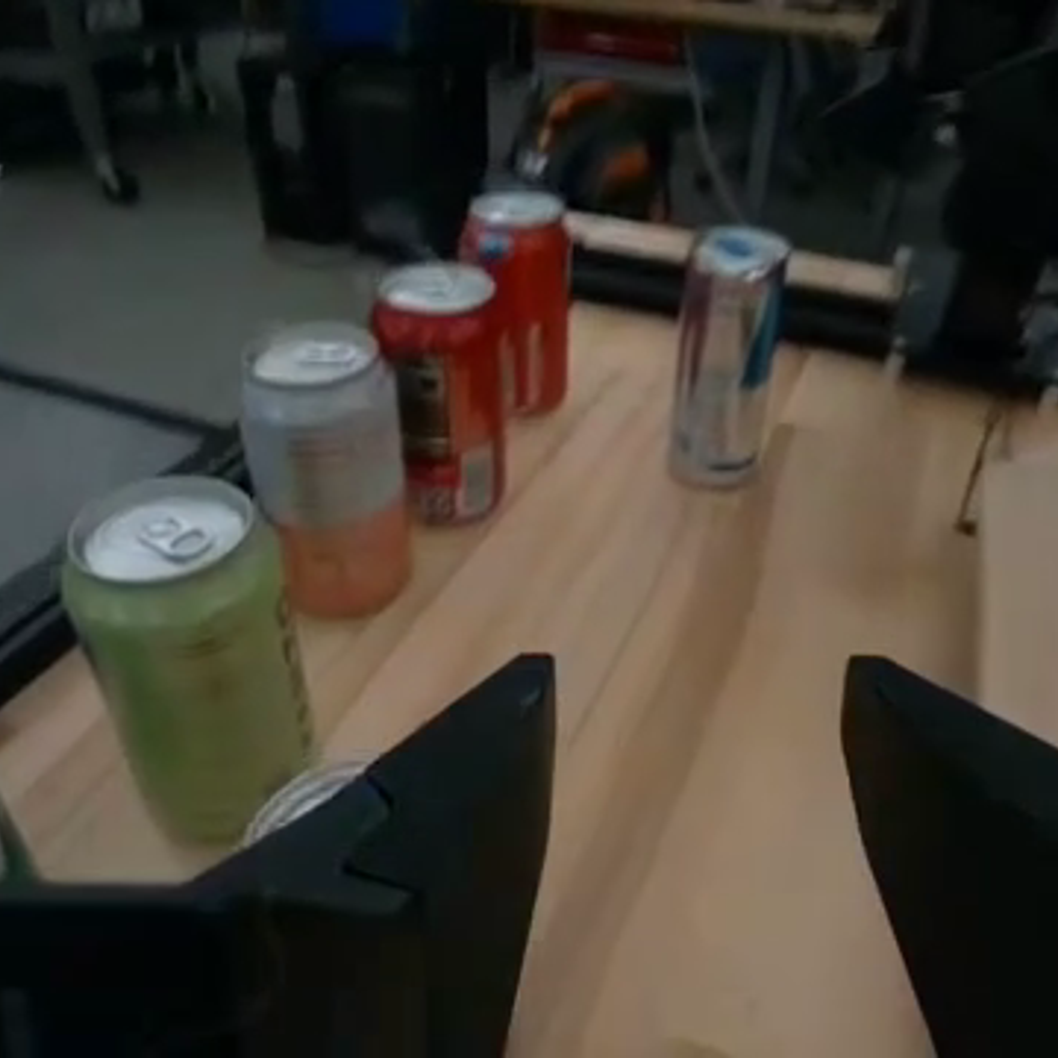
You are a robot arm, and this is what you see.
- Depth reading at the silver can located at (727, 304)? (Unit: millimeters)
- 482 millimetres
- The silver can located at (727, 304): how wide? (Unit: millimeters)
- 48 millimetres
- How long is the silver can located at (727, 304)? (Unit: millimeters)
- 142 millimetres
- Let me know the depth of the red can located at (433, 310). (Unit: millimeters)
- 437 millimetres
